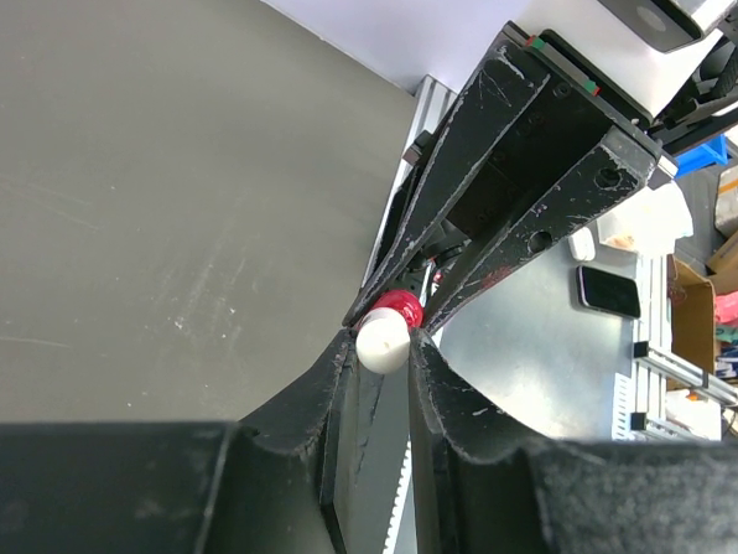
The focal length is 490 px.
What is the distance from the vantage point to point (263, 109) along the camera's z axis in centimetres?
63.3

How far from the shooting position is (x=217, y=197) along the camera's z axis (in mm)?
571

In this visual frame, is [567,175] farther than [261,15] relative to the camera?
No

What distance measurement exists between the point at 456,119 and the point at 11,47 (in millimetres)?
567

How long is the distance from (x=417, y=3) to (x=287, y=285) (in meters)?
0.430

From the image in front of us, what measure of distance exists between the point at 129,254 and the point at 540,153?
459 millimetres

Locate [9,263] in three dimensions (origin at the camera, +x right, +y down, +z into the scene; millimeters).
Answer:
(-340, -13, 461)

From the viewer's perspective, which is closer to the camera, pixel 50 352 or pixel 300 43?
pixel 50 352

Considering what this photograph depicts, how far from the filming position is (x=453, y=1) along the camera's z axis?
0.652 metres

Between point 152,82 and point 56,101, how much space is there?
4.12 inches

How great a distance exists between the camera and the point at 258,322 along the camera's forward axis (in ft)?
1.808

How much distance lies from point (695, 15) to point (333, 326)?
50.9 cm

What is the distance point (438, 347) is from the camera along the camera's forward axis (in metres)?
0.646

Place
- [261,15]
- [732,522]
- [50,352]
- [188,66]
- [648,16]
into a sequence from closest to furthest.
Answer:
[732,522] → [648,16] → [50,352] → [188,66] → [261,15]

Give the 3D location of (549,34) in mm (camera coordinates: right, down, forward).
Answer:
(59, -80, 157)

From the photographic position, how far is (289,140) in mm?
637

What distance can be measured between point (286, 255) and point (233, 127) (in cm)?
17.7

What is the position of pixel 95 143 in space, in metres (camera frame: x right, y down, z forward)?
(-0.296, -0.145, 0.526)

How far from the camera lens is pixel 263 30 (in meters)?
0.668

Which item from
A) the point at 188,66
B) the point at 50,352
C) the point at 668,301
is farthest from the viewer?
the point at 668,301

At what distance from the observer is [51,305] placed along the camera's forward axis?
1.531 feet

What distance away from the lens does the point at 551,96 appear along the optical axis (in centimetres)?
15.9

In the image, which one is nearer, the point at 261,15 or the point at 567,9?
the point at 567,9
